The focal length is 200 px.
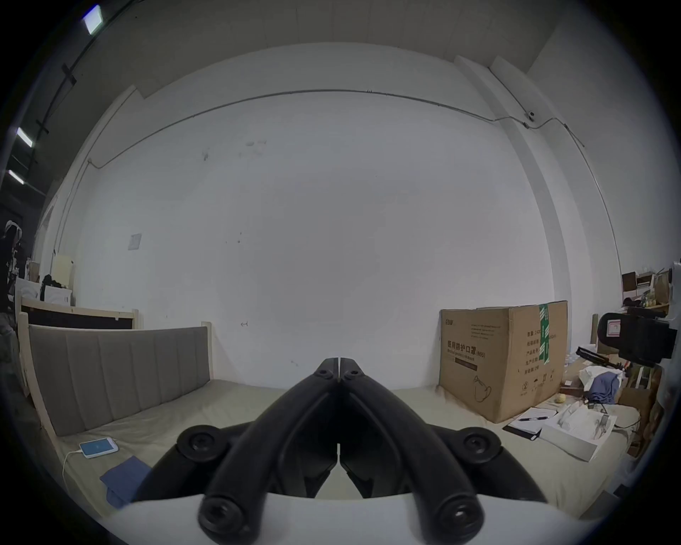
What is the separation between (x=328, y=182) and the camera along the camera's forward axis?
4.450 feet

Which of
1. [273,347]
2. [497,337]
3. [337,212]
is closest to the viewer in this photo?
[497,337]

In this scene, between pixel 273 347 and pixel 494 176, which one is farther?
pixel 494 176

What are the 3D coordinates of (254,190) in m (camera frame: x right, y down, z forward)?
(-0.647, -0.623, 1.342)

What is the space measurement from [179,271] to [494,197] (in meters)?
2.713

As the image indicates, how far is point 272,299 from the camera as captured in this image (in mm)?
1195

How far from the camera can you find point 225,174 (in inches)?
54.13

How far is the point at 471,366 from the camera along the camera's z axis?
792mm

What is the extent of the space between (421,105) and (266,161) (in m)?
1.772

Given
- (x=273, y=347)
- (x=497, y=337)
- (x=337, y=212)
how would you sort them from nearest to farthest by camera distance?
(x=497, y=337) < (x=273, y=347) < (x=337, y=212)

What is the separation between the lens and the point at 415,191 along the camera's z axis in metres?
1.360

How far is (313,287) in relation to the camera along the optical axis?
1.213 meters

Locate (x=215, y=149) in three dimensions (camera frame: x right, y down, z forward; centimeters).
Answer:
(-119.7, -117.6, 143.7)

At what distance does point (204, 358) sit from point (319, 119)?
2111 millimetres

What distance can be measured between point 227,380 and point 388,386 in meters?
1.046

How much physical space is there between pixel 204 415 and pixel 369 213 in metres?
1.479

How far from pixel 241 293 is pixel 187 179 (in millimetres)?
1288

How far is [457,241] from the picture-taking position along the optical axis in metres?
1.294

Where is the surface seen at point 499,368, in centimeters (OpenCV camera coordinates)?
(64.5, 38.7, 59.0)

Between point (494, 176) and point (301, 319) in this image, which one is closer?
point (301, 319)

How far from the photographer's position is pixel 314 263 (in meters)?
1.243

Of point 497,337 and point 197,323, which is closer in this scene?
point 497,337

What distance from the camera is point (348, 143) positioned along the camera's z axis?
143.4 cm
